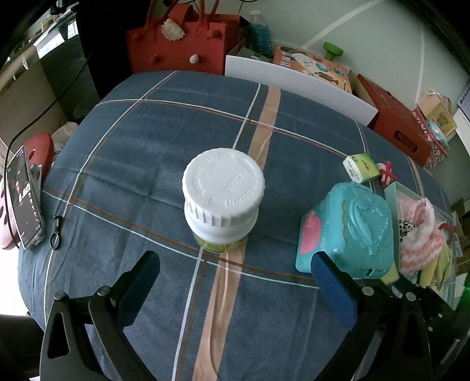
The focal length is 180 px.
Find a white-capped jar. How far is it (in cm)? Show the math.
Location: (223, 193)
Endpoints: (184, 202), (262, 198)
Size in pixels = sqrt((262 - 184)^2 + (202 - 198)^2) = 78 px
True size ≈ 4.5 cm
Depth = focal length * true size / size in pixels = 180 * 4.5 / 78 = 10.4 cm
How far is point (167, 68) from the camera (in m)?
0.37
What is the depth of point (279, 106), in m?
0.29
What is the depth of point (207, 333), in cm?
14.4
